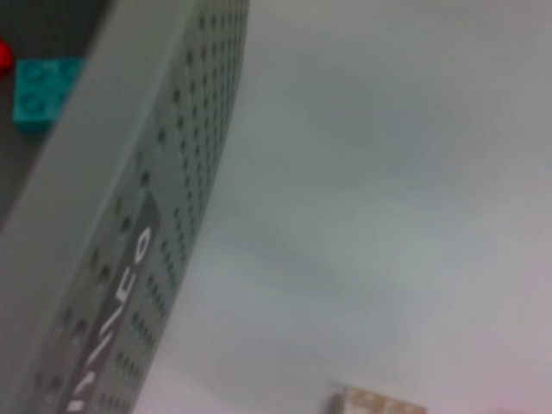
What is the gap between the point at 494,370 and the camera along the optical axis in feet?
0.73

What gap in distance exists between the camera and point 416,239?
0.788 ft

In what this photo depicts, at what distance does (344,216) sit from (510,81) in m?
0.12

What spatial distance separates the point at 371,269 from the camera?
0.23 metres

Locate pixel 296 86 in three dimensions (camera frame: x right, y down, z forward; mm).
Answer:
(13, -62, 263)

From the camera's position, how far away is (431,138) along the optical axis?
10.25 inches

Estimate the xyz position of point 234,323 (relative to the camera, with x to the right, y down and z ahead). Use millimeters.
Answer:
(-15, 47, 218)

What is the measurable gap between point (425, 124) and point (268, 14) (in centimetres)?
10.0

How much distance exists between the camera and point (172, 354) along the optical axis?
0.692 ft

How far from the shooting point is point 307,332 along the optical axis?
0.721 ft

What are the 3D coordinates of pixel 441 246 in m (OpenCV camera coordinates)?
(0.077, 0.016, 0.240)

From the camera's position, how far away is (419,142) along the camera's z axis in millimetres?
259

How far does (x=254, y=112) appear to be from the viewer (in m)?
0.26

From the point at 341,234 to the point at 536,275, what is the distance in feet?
0.30

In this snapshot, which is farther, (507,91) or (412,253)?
(507,91)

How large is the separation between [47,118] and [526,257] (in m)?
0.22

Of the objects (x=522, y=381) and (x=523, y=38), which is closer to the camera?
(x=522, y=381)

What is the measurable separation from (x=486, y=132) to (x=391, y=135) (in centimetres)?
5.0

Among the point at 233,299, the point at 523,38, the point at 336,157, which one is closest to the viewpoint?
the point at 233,299

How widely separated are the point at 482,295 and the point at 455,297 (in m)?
0.01

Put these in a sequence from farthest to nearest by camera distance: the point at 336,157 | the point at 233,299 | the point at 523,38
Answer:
the point at 523,38
the point at 336,157
the point at 233,299

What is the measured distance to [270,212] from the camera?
237mm

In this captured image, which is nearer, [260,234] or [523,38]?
[260,234]
